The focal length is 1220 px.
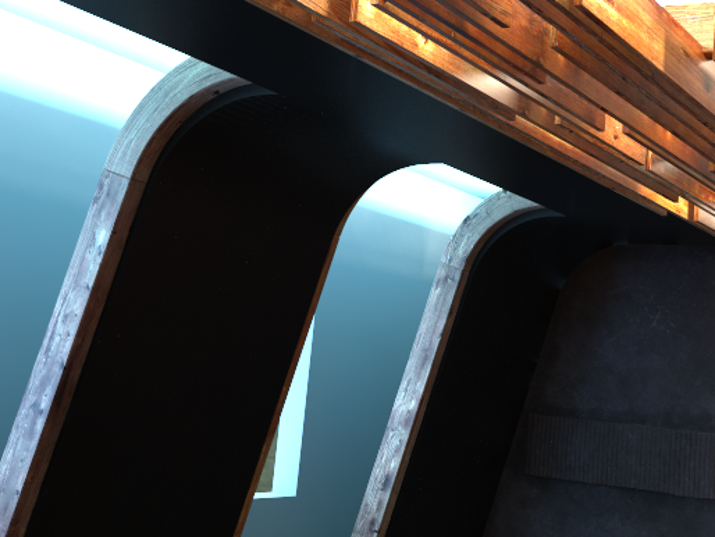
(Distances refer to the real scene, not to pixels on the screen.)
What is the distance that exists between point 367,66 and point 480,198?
21.8 ft

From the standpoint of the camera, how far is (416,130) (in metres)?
5.62

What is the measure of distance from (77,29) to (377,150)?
1.76 metres

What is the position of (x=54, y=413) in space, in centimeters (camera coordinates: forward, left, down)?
(545, 131, 62)

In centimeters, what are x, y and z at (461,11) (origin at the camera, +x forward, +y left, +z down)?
(330, -29, -71)

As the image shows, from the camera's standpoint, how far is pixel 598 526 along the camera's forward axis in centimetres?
922

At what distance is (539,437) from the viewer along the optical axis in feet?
31.2

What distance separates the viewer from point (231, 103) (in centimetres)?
529

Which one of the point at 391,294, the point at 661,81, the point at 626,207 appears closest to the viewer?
the point at 661,81

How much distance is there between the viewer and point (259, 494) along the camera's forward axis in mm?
8586

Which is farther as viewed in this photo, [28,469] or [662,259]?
[662,259]

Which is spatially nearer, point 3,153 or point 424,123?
point 424,123

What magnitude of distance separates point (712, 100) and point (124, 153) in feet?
8.42

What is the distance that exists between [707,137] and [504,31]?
1.47 meters

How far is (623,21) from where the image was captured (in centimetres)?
341

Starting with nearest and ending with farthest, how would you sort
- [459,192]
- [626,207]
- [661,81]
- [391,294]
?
[661,81] → [626,207] → [391,294] → [459,192]

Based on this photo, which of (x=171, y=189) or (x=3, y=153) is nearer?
(x=171, y=189)

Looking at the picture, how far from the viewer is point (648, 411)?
911 cm

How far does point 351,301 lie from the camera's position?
30.3ft

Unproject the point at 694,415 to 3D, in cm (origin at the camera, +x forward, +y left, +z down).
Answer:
(894, -241, 103)

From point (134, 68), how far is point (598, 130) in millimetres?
3350

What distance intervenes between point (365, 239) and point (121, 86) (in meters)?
2.90

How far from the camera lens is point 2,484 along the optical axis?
5503mm
